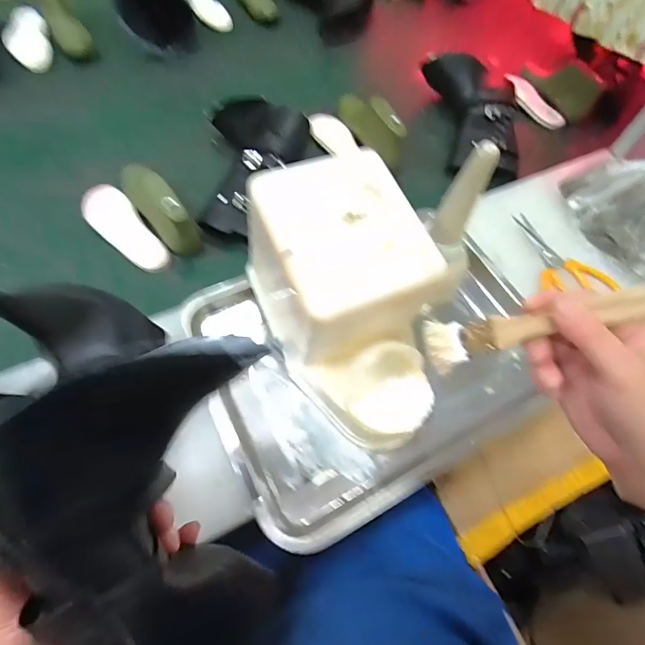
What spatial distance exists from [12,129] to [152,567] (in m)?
0.751

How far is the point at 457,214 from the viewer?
429mm

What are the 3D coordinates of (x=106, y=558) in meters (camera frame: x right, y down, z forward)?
(-0.094, 0.102, 0.176)

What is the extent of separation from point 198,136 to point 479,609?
0.759 meters

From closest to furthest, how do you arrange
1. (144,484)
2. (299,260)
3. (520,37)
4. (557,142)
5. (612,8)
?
(144,484) → (299,260) → (612,8) → (557,142) → (520,37)

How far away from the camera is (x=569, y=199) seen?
599 millimetres

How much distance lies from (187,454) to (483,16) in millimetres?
1140

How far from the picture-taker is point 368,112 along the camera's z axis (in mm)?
655

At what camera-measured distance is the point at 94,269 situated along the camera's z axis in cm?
55.4

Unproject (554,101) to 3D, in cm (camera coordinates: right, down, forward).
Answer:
(45.5, -43.5, 79.9)

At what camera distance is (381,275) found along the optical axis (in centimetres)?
33.2

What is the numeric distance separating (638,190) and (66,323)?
2.238 ft

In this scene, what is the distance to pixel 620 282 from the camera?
0.560 metres

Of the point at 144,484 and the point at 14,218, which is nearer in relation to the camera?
the point at 144,484

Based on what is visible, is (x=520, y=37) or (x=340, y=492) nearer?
(x=340, y=492)

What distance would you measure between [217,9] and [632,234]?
2.980 feet

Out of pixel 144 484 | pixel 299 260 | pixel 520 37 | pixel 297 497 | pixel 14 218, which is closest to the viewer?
pixel 144 484

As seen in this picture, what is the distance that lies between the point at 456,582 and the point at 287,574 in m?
0.176

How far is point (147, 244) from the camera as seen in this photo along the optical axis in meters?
0.573

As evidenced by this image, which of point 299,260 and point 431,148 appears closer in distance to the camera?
point 299,260

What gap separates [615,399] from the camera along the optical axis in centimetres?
22.1

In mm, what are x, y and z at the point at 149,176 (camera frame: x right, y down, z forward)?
(-226, -191, 532)

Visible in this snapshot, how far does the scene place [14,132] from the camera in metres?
0.650
